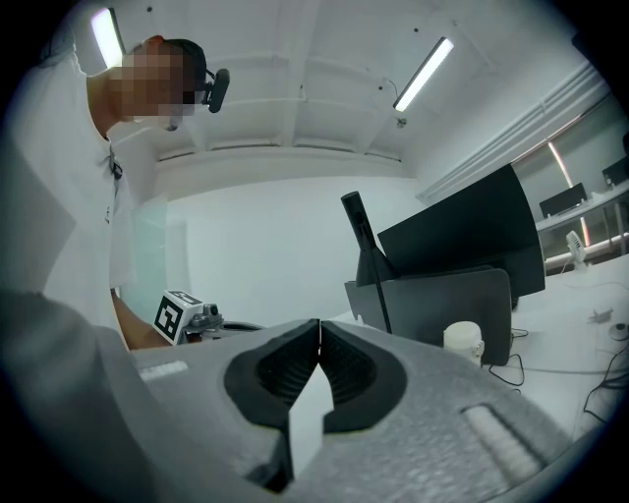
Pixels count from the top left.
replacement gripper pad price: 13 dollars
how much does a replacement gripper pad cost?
13 dollars
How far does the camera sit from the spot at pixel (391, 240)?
Around 0.66 m.
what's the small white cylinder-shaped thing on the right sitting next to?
it's next to a dark, flat screen-like panel.
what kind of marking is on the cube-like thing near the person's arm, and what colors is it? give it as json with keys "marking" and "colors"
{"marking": "square fiducial-style marker", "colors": ["black", "white"]}
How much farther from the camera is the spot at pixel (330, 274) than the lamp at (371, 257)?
1.47 m more distance.
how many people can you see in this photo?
there's one person, over on the left.
